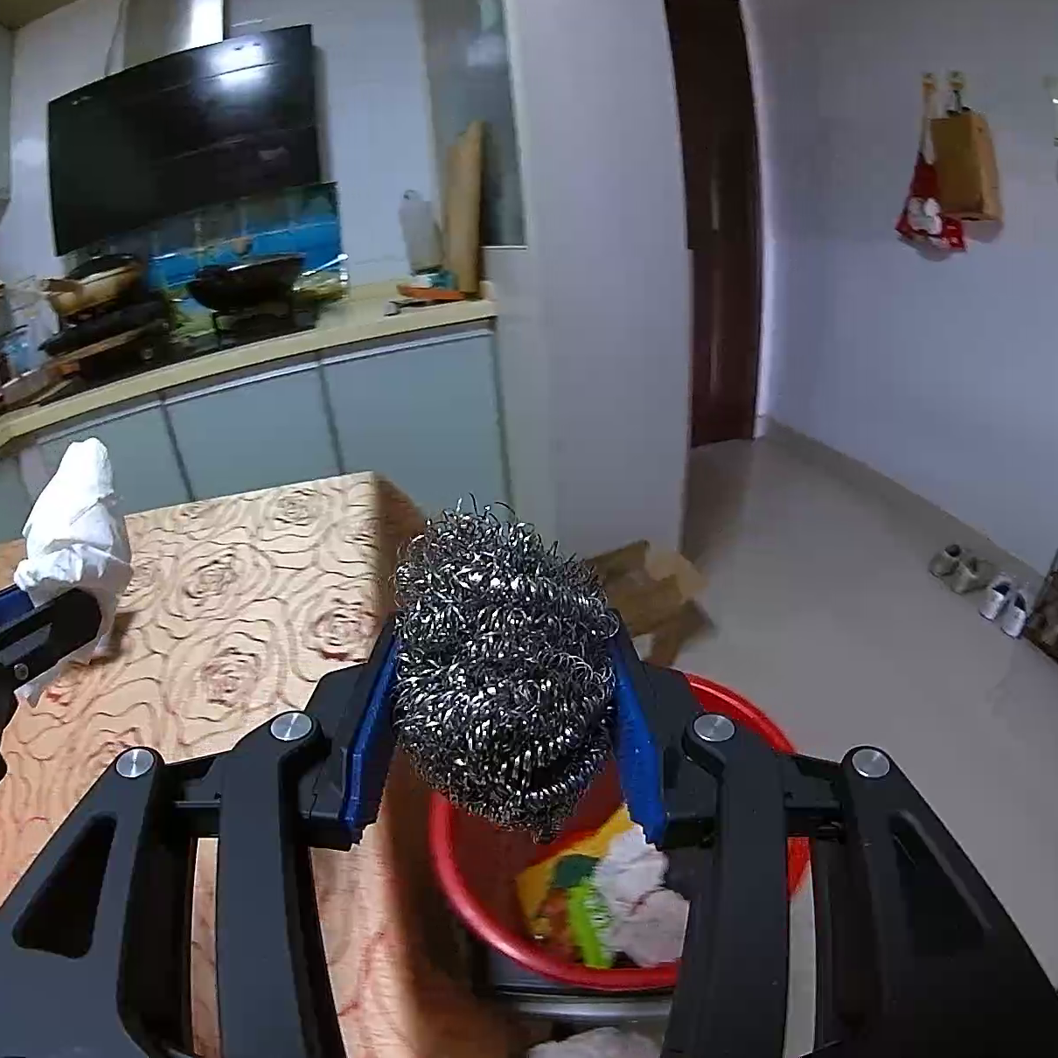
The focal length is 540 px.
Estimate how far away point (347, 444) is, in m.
1.142
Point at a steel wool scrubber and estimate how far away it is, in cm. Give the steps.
Position in the image: (503, 648)
Edge pixels: (398, 664), (613, 680)
Apparent size = sqrt((613 - 398)^2 + (680 - 664)^2) = 216 px
Real size: about 4.1 cm
Distance from the camera = focal length * real size / apparent size = 540 * 4.1 / 216 = 10.2 cm
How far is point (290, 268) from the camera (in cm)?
115.2
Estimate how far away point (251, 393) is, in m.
1.026
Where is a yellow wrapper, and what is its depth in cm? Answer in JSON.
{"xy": [553, 883], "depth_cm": 30.0}
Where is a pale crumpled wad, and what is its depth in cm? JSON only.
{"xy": [643, 893], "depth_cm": 24.2}
